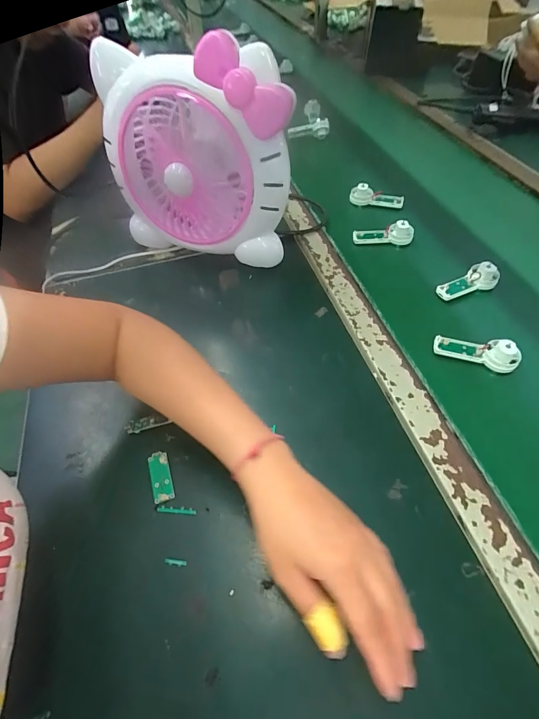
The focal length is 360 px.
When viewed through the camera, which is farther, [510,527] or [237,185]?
[237,185]

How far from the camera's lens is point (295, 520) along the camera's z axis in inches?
9.64

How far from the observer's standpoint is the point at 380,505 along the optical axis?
339mm

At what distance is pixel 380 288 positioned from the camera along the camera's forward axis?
1.797 ft

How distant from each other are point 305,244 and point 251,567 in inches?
18.07

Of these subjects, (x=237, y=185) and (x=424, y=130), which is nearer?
(x=237, y=185)

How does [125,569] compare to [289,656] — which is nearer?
[289,656]

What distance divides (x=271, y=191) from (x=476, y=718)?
1.719 feet

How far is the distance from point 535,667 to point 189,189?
1.849ft

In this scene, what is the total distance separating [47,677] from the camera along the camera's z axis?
10.81 inches

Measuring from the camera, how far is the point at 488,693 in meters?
0.262

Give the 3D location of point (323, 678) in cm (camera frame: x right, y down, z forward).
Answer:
(4.0, 23.6, 26.9)

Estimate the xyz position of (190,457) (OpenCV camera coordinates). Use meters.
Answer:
(-0.082, 0.102, 0.376)

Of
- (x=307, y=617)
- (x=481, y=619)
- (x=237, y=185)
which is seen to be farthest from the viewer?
(x=237, y=185)

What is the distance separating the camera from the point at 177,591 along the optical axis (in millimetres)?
303

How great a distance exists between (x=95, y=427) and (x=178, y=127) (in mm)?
391

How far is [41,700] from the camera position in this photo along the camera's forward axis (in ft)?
0.876

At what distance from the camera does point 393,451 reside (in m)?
0.369

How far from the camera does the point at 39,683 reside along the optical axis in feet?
0.894

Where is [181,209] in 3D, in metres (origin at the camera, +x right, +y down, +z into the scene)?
(-0.126, -0.212, 0.514)

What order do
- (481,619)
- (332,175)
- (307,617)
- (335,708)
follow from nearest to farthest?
(307,617), (335,708), (481,619), (332,175)

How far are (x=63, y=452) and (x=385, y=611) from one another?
0.334 metres

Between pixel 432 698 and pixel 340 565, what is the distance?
14.0cm
